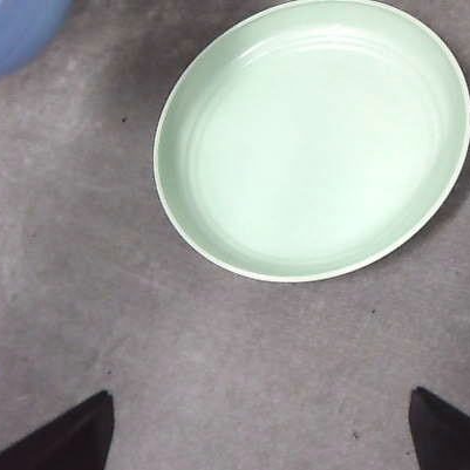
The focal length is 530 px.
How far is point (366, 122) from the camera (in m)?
0.351
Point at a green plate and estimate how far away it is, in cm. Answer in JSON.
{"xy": [313, 135], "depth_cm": 36.1}
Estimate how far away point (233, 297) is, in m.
0.342
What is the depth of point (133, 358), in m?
0.347
